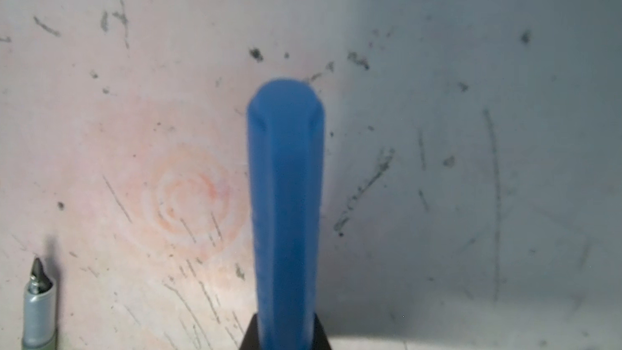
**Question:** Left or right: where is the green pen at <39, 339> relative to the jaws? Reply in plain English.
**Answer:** Measured against the claw, the green pen at <39, 339> lies left.

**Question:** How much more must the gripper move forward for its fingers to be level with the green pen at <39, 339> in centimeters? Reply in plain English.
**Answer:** Along the gripper's pointing direction, the green pen at <39, 339> lies ahead of the fingertips by 1.5 centimetres.

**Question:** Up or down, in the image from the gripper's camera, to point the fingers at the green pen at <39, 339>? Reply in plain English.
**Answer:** In image space, the end effector points at the green pen at <39, 339> after moving down.

